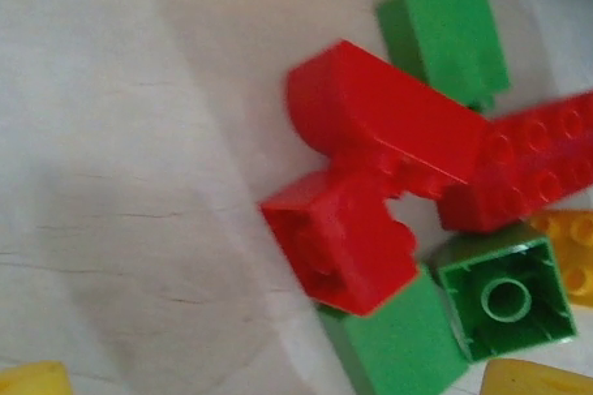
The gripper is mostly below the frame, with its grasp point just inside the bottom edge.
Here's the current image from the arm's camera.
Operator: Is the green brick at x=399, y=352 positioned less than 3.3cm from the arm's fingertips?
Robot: No
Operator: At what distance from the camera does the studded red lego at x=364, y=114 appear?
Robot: 12.2cm
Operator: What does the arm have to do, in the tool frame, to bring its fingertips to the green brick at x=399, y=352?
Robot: 3.5cm right; 3.0cm down; 4.1cm forward
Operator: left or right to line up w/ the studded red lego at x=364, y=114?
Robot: Right
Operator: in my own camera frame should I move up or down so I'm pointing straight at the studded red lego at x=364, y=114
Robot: Up
